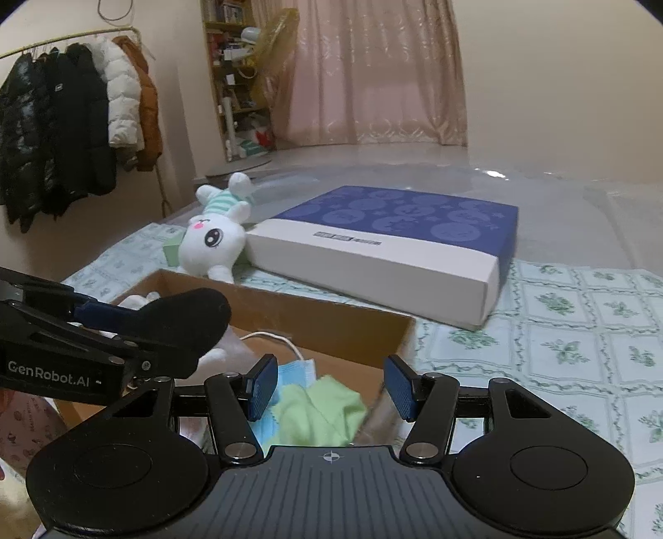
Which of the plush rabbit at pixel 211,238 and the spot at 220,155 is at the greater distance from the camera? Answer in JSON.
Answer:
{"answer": "spot at 220,155"}
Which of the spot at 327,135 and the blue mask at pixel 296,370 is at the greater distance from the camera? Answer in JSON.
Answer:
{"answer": "spot at 327,135"}
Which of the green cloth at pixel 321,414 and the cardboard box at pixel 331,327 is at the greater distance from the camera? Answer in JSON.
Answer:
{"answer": "cardboard box"}
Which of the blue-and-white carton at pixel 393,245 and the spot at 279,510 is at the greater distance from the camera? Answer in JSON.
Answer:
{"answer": "blue-and-white carton at pixel 393,245"}
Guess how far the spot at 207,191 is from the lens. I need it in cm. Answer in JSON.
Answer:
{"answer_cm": 47.6}
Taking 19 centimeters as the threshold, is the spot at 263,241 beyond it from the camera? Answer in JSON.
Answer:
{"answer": true}
